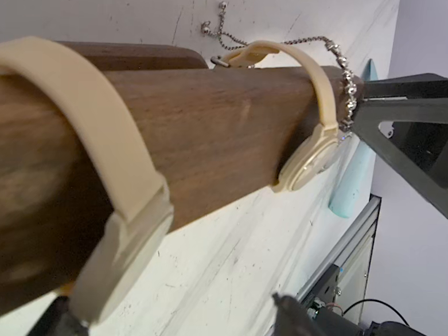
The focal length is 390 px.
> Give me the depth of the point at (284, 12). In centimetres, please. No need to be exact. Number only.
31
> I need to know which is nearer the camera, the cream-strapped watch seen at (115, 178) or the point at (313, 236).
cream-strapped watch seen at (115, 178)
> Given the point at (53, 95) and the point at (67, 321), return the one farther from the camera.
point at (67, 321)
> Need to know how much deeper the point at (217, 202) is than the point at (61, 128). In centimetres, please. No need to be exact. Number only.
7
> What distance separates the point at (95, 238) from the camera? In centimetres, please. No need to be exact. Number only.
9
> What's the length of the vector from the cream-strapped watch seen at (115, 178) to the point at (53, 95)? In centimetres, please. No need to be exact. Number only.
2
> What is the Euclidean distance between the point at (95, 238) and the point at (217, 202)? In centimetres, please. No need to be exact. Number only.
6
